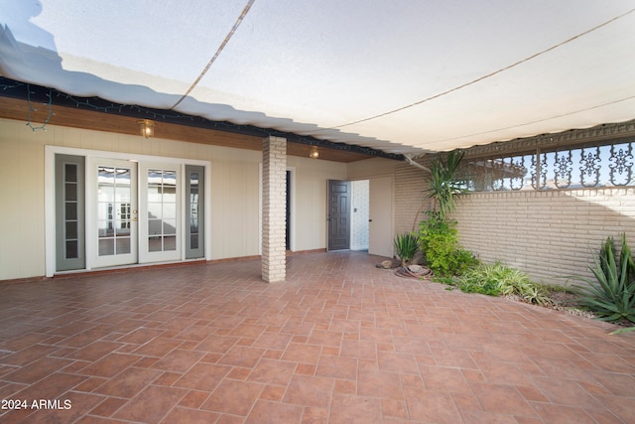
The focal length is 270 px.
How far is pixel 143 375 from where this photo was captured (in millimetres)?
2092

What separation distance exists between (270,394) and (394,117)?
120 inches

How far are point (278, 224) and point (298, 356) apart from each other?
2.57 metres

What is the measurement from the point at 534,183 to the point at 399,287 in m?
2.84

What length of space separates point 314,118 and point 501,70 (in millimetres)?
1995

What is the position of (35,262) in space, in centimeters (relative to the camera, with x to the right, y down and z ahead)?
(-471, 84, 457)

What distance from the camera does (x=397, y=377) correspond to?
2.10 meters

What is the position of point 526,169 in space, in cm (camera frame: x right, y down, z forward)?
(356, -73, 468)

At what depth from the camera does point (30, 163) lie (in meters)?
4.51

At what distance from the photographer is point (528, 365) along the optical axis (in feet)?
7.48

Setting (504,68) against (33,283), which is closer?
(504,68)

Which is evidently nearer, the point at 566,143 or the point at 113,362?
the point at 113,362

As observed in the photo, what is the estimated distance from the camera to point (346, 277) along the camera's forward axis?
16.5 feet

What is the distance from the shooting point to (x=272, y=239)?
15.1 feet

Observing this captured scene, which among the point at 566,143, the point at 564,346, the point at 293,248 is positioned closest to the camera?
the point at 564,346

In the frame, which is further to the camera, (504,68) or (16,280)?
(16,280)

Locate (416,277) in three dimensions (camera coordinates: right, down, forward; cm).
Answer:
(182, 120, 505)

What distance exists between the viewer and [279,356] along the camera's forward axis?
7.77 feet

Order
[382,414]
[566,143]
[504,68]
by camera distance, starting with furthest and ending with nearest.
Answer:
[566,143] → [504,68] → [382,414]

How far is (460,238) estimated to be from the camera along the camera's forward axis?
555 cm

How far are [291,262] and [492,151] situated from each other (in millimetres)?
4614

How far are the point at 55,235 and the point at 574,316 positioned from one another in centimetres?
782

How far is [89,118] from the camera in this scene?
4.32m
